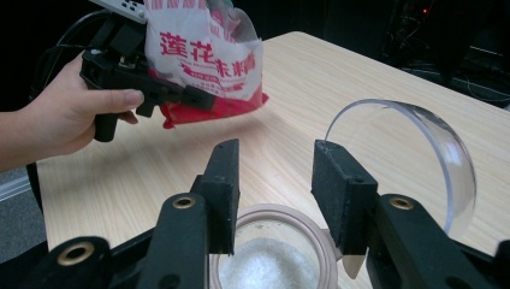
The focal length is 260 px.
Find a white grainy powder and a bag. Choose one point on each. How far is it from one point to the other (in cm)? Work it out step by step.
White grainy powder: at (268, 265), depth ≈ 17.4 cm
Bag: at (202, 41), depth ≈ 25.0 cm
Offset across the image ≈ 19.0 cm
Depth offset = 25.0 − 17.4 = 7.6 cm
Total distance = √(offset across the image² + depth offset²) = √(19.0² + 7.6²) = 20.5 cm
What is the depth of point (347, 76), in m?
0.48
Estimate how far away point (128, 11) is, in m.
0.23
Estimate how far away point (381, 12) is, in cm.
137.6
